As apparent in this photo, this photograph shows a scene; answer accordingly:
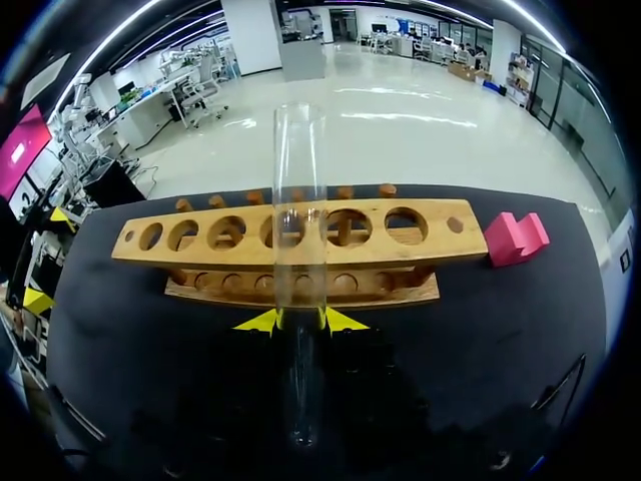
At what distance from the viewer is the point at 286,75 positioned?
276.0 centimetres

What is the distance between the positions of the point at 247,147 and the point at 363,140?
1.02 m

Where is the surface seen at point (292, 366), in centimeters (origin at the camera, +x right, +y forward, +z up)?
(-0.7, 8.7, -6.3)

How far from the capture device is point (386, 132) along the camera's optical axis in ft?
5.57

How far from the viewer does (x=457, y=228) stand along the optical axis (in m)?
0.09

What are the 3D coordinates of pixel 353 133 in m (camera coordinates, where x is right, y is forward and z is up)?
(0.402, 1.716, 0.893)

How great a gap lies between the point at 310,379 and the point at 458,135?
8.179ft

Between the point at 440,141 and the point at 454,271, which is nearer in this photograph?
the point at 454,271

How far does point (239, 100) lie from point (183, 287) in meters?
3.30

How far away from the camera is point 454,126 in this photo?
1746 mm

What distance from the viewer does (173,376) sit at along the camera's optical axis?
12.5 cm

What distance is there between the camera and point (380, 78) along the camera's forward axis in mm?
2670

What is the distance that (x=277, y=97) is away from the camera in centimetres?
243.5

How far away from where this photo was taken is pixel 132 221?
0.390 ft

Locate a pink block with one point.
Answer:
(515, 238)

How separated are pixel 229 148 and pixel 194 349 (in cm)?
198.0

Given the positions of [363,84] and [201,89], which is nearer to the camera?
[201,89]

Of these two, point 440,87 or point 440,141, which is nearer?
point 440,141
